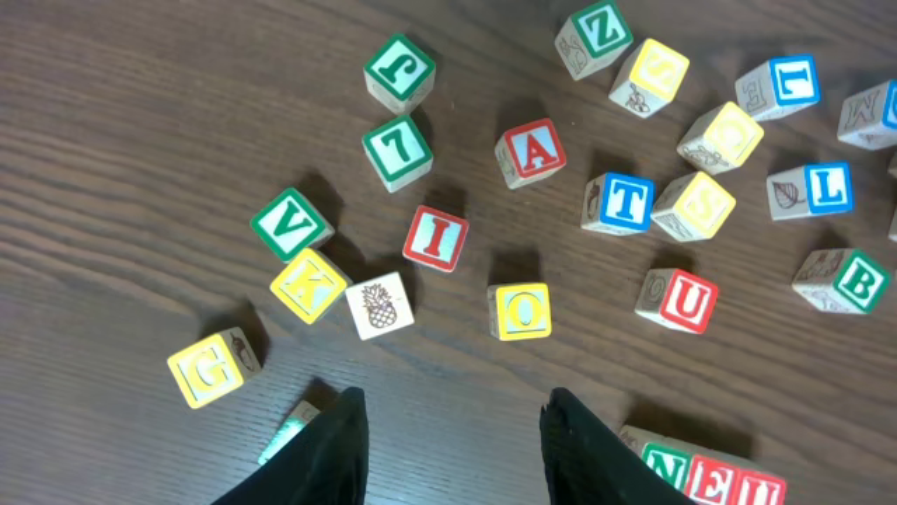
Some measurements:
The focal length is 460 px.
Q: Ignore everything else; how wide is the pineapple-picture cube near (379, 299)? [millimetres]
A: 31 millimetres
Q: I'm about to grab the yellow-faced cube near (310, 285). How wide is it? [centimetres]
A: 3.1 centimetres
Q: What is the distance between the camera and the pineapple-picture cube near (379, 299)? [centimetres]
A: 24.5 centimetres
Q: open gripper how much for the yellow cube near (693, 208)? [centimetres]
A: 3.8 centimetres
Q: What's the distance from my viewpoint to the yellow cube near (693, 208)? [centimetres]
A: 26.6 centimetres
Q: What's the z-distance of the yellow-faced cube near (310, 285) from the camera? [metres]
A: 0.242 metres
